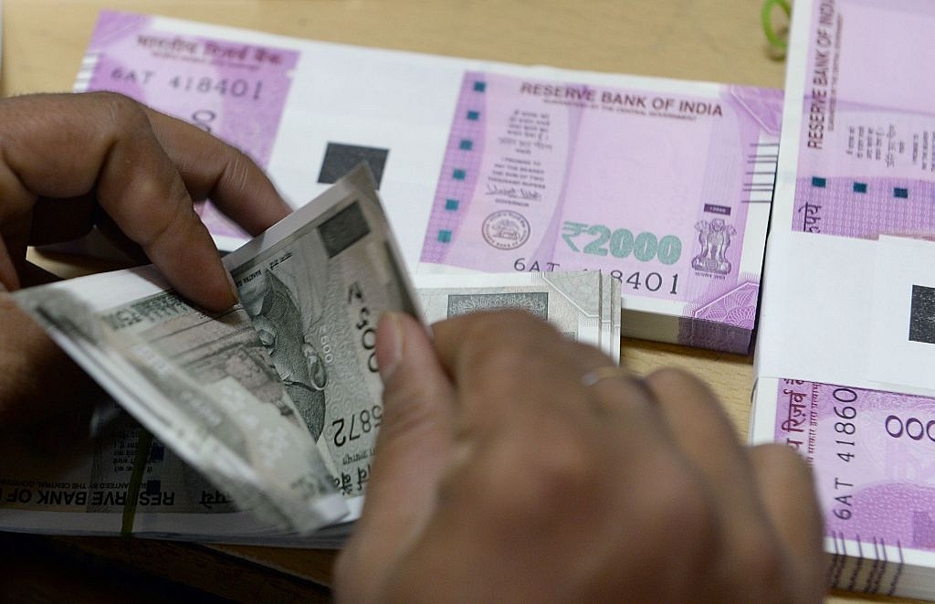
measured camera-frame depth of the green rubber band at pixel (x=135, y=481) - 11.4 inches
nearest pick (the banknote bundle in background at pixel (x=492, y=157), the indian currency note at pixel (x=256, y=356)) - The indian currency note
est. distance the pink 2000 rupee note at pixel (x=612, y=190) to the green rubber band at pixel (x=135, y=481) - 5.3 inches
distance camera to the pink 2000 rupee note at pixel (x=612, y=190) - 13.5 inches
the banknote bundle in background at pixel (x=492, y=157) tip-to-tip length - 6.9 inches
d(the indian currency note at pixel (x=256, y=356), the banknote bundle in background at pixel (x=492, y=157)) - 3.8 inches
